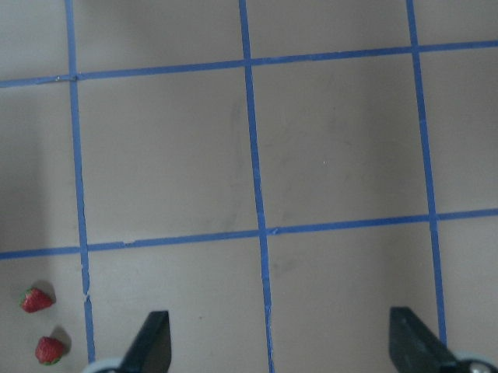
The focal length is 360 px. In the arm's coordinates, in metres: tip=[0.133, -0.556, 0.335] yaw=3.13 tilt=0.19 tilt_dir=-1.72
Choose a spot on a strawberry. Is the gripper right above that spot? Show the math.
Strawberry: at (35, 299)
Going straight down, the gripper lands at: (256, 249)
Error right in the picture ~ -0.290 m
Error up in the picture ~ -0.056 m
Picture right, in the arm's axes = (cos(yaw), sin(yaw)) = (cos(3.13), sin(3.13)) = (-1.000, 0.012)
Picture up, in the arm's axes = (-sin(yaw), cos(yaw)) = (-0.012, -1.000)
Move = error right * picture right + error up * picture up = -0.290 * (-1.000, 0.012) + (-0.056) * (-0.012, -1.000) = (0.291, 0.053) m
New position = tip + move = (0.133, -0.556) + (0.291, 0.053) = (0.424, -0.503) m
Distance to move = sqrt(0.291**2 + 0.053**2) = 0.296 m
Lined up (within 0.02 m)? 0.296 >= 0.02, so no
